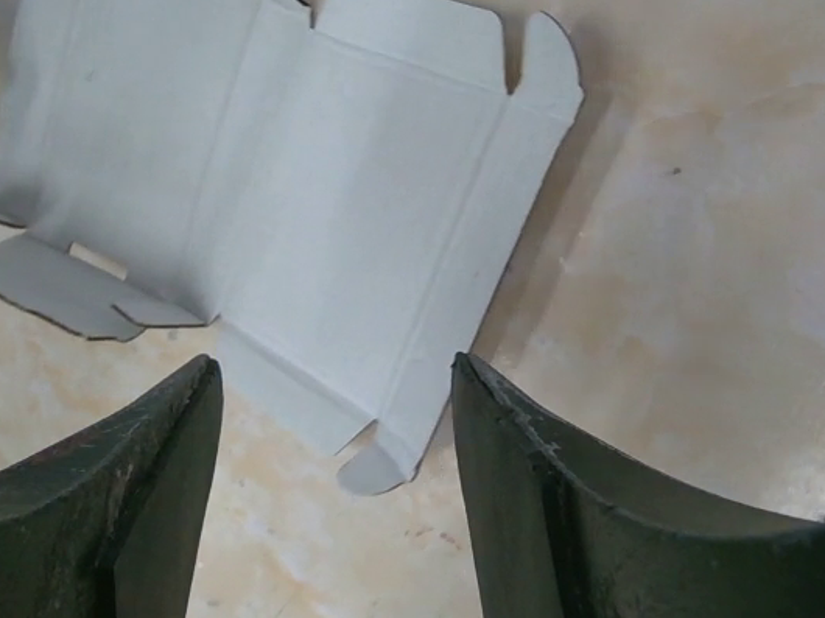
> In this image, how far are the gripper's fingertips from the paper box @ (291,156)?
approx. 11.7 centimetres
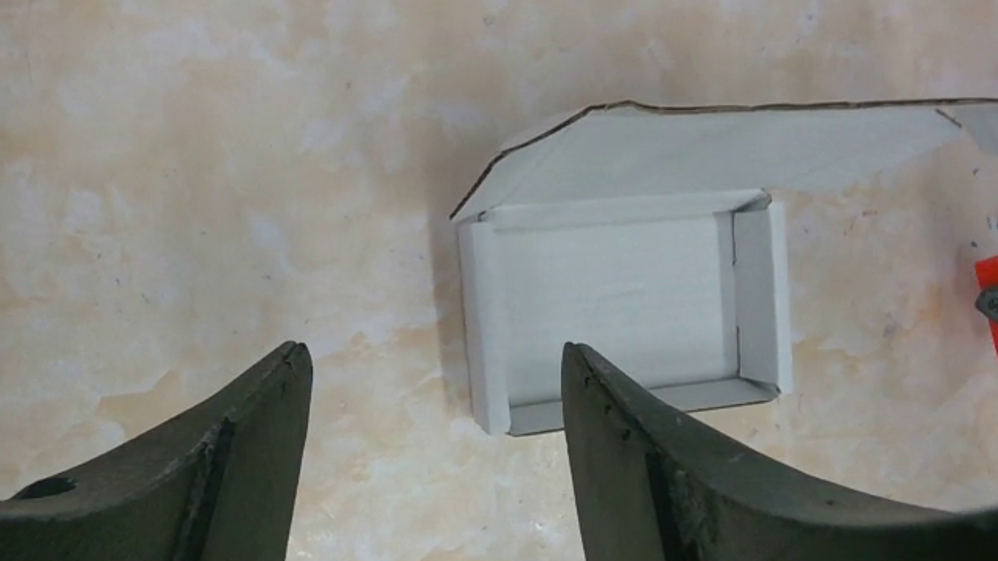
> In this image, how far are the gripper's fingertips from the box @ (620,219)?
approx. 16.5 centimetres
